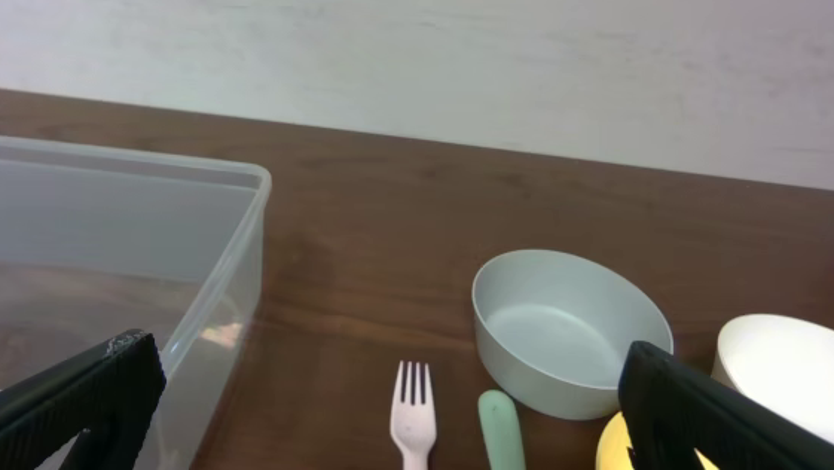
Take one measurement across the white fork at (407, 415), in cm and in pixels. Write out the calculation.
True size ~ 2.5 cm
Opposite edges: (391, 415), (434, 415)
Apparent size = 434 - 391 = 43 px
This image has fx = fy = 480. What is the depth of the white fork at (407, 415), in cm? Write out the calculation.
Depth = focal length * true size / apparent size = 480 * 2.5 / 43 = 27.9 cm
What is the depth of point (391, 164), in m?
0.554
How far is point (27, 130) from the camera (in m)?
0.551
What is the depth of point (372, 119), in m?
0.611
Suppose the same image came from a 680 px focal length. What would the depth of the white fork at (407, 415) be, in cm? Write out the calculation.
Depth = focal length * true size / apparent size = 680 * 2.5 / 43 = 39.5 cm
